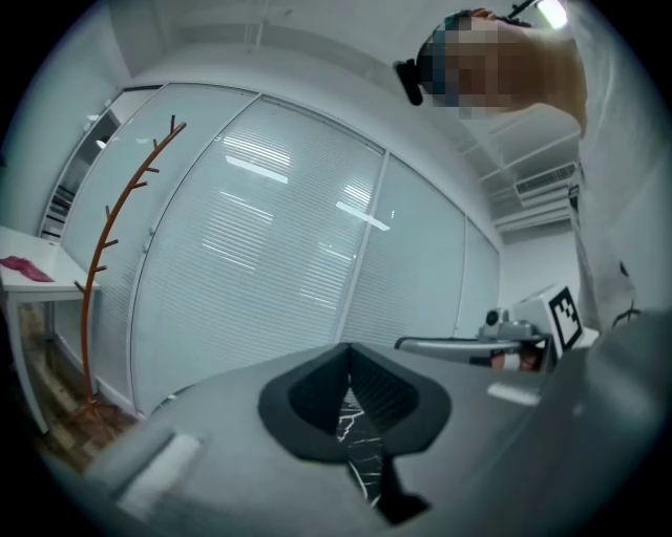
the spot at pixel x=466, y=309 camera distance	125.2 cm
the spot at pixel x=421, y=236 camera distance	109.4 cm
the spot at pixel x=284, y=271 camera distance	75.1 cm
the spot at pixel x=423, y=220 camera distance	112.2 cm
